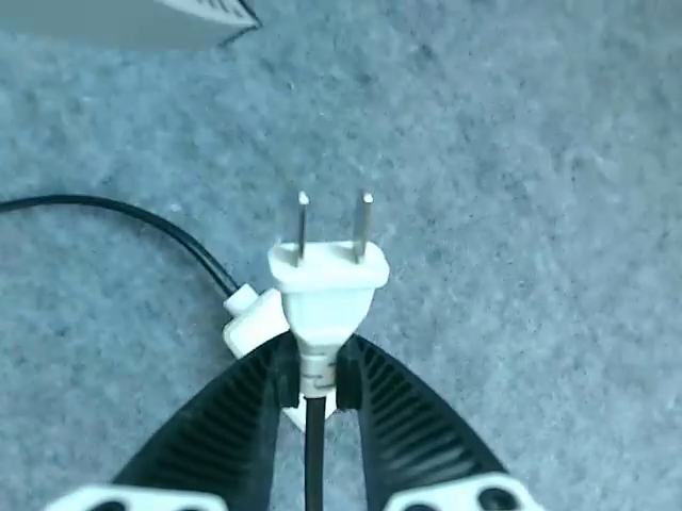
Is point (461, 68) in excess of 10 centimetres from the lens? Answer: yes
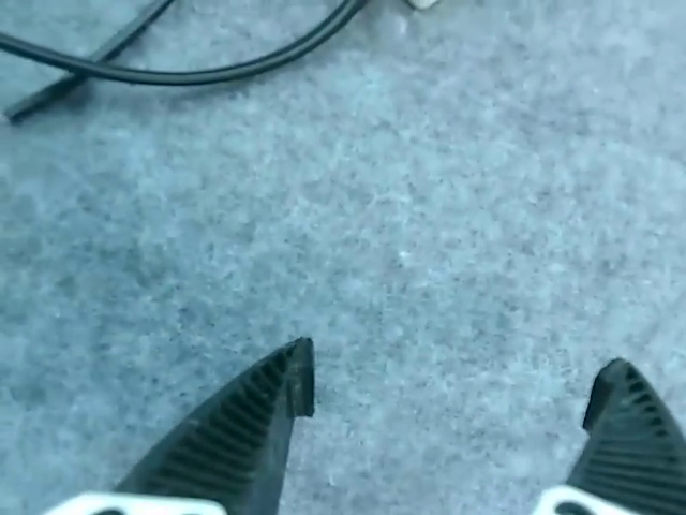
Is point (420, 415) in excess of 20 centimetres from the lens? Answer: no
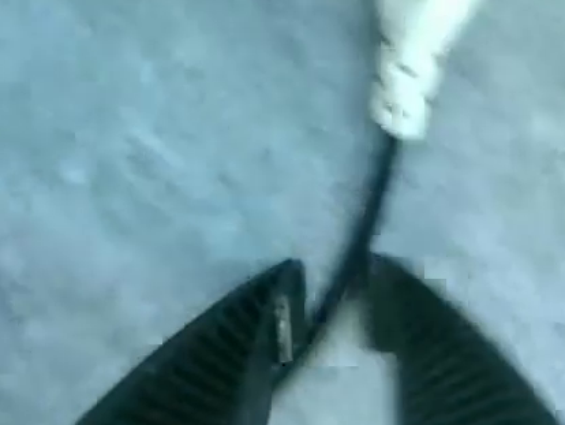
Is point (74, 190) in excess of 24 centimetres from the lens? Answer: no
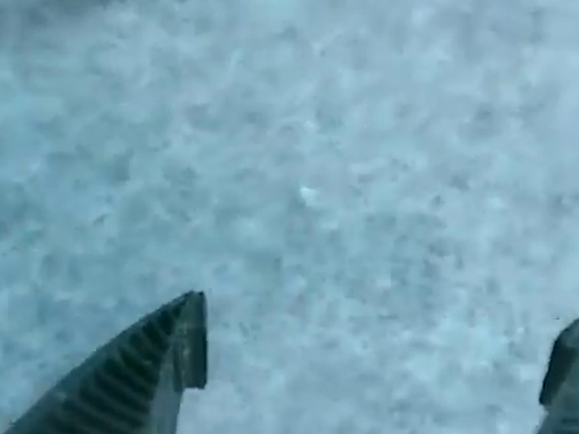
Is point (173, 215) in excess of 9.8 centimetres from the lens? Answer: yes
